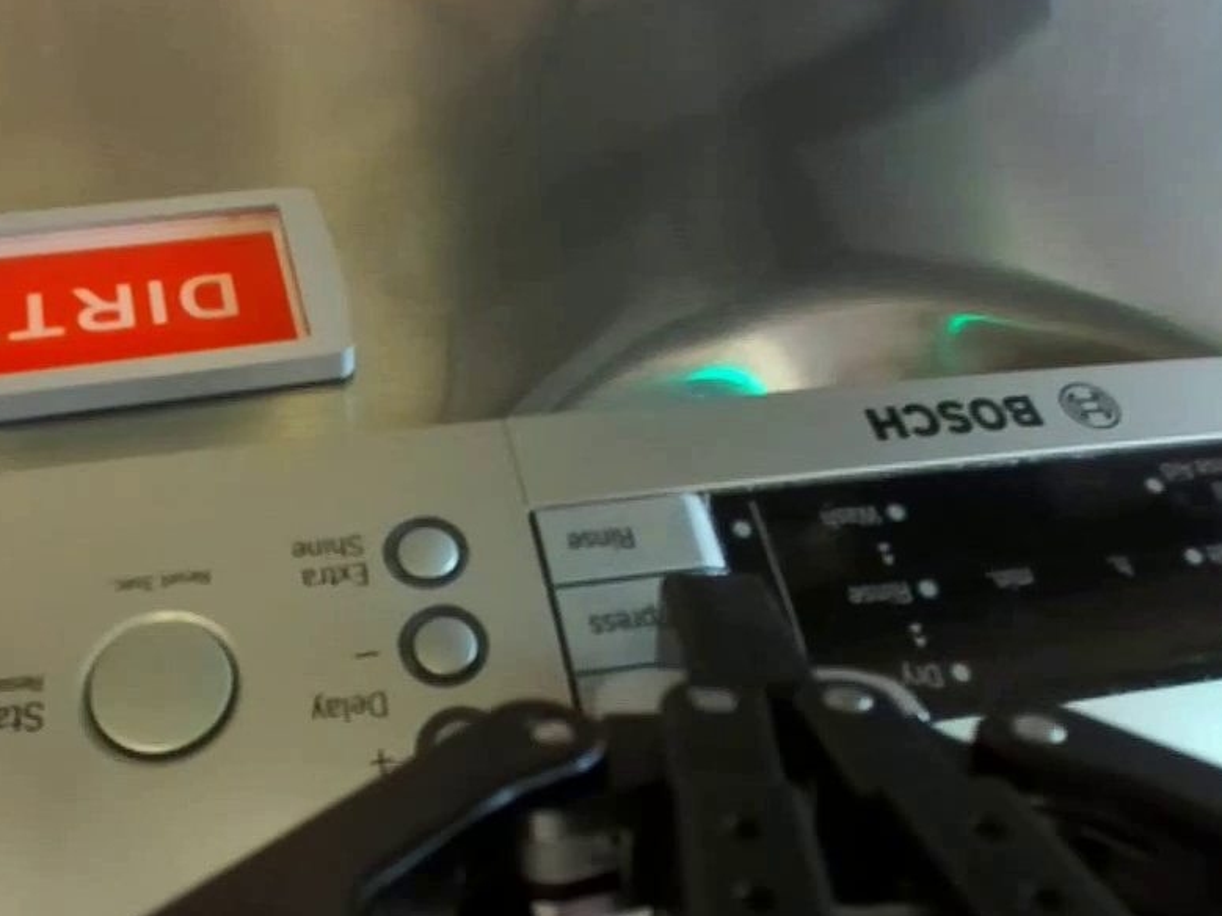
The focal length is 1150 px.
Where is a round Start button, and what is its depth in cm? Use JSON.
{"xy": [160, 687], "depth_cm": 16.2}
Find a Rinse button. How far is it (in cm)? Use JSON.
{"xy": [631, 538], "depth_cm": 18.4}
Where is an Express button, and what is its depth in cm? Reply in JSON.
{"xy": [606, 623], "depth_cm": 17.5}
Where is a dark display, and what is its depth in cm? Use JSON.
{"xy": [1072, 557], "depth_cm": 19.5}
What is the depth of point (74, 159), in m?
0.25
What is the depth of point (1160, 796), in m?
0.11
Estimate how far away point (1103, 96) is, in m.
0.33
